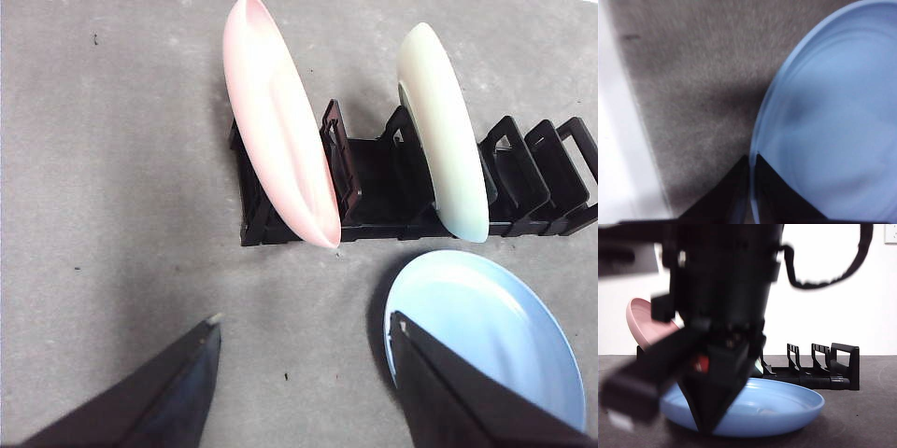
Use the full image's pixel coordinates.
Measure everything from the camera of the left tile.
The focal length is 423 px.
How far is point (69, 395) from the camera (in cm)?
28.5
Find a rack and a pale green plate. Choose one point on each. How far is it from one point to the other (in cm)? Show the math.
Rack: pixel (374, 187), depth ~ 44.4 cm
Pale green plate: pixel (444, 131), depth ~ 29.9 cm
Gap in the image plane ~ 3.7 cm
Depth gap = 44.4 - 29.9 = 14.5 cm
Total distance = sqrt(gap in the image plane**2 + depth gap**2) = sqrt(3.7**2 + 14.5**2) = 15.0 cm
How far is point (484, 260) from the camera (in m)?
0.420
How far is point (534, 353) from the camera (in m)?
0.406
